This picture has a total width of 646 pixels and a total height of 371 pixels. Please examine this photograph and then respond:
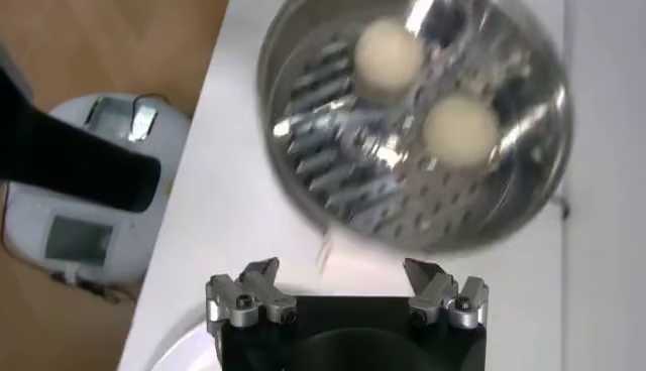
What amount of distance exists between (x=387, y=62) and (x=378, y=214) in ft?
0.522

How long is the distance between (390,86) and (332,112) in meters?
0.068

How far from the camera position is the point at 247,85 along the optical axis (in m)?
0.524

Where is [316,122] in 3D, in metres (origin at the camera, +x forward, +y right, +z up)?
(0.361, -0.011, 0.070)

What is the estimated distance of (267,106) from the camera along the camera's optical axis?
297mm

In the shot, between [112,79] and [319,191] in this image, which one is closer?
[319,191]

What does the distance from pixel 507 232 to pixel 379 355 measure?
0.200m

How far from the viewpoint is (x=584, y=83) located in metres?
0.559

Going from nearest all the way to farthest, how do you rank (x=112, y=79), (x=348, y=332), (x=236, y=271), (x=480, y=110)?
(x=348, y=332)
(x=480, y=110)
(x=236, y=271)
(x=112, y=79)

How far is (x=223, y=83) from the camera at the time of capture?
52.2cm

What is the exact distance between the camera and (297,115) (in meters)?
0.361

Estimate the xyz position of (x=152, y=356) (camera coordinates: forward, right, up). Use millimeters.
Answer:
(429, -228, -222)

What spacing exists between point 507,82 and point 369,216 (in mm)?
217

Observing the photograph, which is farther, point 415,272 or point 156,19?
point 156,19

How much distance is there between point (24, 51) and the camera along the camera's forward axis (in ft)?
4.297

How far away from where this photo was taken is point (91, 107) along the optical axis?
101.8cm

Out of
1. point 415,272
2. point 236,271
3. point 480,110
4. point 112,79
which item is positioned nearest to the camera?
point 415,272

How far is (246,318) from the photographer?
5.58 inches

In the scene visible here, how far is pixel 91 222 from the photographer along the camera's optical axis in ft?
3.060

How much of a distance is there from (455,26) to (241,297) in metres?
0.383

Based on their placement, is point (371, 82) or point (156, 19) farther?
point (156, 19)

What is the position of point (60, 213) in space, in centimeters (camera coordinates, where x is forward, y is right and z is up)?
(92.9, -75.7, -7.5)

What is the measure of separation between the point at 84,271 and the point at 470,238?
104.4 centimetres
